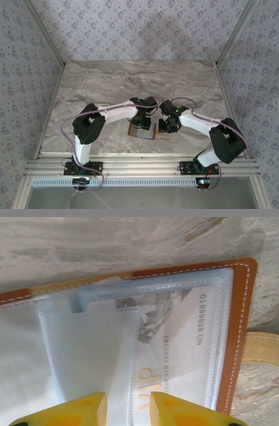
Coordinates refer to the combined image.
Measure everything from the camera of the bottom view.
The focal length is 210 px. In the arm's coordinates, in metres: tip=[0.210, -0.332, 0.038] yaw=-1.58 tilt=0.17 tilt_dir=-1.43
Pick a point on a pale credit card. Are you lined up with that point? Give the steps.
Pale credit card: pixel (177, 341)
Spot straight below the gripper: (124, 389)
Gap right in the image ≈ 0.028 m
Gap up in the image ≈ 0.021 m
Image right, in the arm's axes = (cos(yaw), sin(yaw)) = (cos(-1.58), sin(-1.58)) = (-0.009, -1.000)
Image up, in the arm's axes = (-sin(yaw), cos(yaw)) = (1.000, -0.009)
Move = gap right × image right + gap up × image up = 0.028 × (-0.009, -1.000) + 0.021 × (1.000, -0.009) = (0.021, -0.028) m
Target = tip + move = (0.210, -0.332) + (0.021, -0.028) = (0.231, -0.360) m
Length of the move = √(0.021² + (-0.028)²) = 0.035 m
Lined up (within 0.02 m)? 0.035 ≥ 0.02, so no
